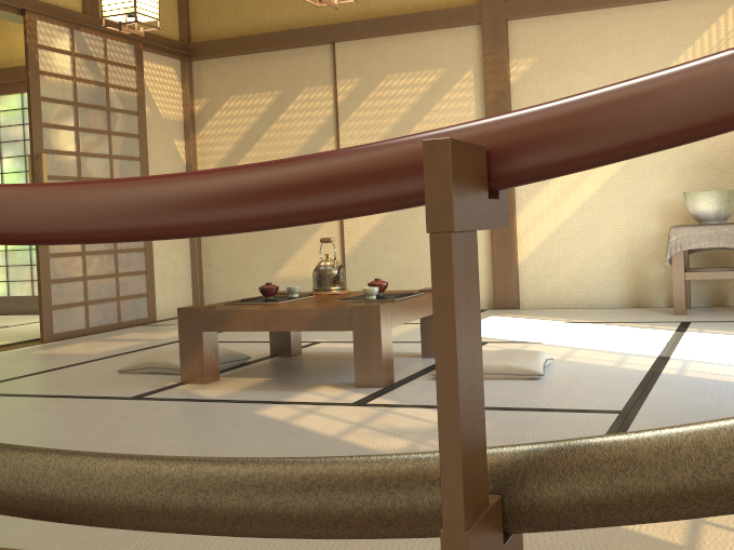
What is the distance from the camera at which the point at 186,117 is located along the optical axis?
8.37 meters

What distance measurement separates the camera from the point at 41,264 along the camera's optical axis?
654cm

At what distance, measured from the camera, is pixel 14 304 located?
9.31 meters

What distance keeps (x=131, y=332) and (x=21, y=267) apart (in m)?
2.87

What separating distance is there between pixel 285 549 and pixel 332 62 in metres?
6.33

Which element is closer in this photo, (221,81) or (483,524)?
(483,524)

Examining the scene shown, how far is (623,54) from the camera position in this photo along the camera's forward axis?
702cm

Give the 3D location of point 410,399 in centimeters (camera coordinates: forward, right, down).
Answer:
(375, 17, 48)

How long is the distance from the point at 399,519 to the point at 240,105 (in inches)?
306

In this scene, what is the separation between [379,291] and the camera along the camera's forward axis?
459cm

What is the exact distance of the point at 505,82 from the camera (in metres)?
7.29

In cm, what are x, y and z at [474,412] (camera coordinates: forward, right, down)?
(68, 8, 10)

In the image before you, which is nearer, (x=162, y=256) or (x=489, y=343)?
(x=489, y=343)

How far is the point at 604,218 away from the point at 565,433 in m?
4.38

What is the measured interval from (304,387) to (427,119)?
395 cm

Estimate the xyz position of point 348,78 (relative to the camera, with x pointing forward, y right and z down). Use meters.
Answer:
(7.86, -0.15, -1.62)

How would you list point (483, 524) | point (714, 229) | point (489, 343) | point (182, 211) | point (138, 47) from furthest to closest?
point (138, 47), point (714, 229), point (489, 343), point (182, 211), point (483, 524)

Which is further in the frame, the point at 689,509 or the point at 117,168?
the point at 117,168

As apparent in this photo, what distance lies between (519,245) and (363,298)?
3.19 meters

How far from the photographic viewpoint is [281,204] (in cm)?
80

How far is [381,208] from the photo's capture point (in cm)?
77

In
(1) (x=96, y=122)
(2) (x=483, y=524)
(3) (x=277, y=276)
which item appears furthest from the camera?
(3) (x=277, y=276)

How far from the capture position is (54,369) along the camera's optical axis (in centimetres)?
515
